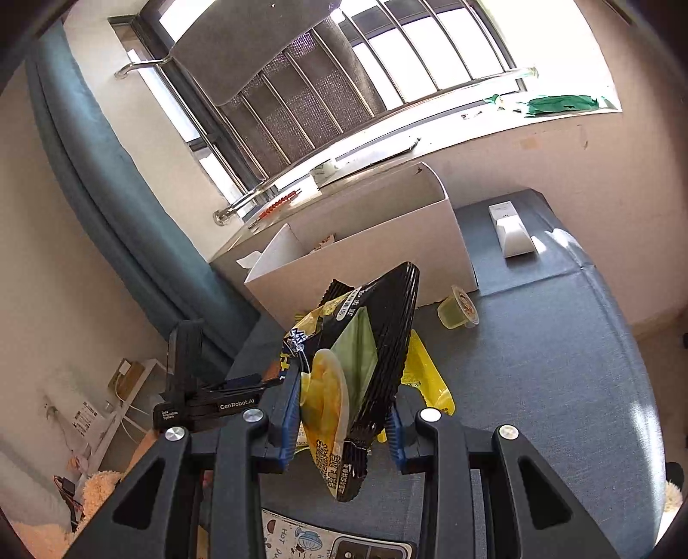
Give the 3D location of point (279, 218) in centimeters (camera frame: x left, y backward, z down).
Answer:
(15.0, -63.6, -19.9)

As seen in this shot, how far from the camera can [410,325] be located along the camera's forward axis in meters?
0.09

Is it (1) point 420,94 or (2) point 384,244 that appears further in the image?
(1) point 420,94

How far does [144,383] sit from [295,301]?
83.8 centimetres

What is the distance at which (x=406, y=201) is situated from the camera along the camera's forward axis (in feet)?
1.39

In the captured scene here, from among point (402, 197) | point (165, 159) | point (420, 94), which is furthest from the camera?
point (165, 159)

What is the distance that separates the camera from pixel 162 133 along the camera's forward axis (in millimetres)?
694

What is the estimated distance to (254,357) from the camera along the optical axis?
1.424 ft

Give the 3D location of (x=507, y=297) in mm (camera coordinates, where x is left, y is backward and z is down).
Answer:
(-185, -248, 0)

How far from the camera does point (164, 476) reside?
0.04m

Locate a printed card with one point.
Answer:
[327,538]

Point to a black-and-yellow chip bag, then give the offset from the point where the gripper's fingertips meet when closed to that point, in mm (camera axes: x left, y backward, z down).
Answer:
(366, 348), offset (-9, 37, -18)

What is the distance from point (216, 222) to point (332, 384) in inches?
38.03

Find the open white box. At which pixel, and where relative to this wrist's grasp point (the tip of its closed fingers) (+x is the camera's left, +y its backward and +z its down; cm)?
(370,254), offset (-3.3, -15.3, -8.3)

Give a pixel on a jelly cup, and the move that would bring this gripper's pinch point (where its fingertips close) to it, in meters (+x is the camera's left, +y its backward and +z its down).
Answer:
(460, 308), offset (-0.116, -0.106, -0.026)

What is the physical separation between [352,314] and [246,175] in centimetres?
116.4

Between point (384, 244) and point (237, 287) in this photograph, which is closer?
point (384, 244)

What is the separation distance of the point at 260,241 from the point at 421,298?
481 millimetres

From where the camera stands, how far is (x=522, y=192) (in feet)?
1.24

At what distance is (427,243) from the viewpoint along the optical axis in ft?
0.85

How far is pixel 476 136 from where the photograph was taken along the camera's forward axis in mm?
359
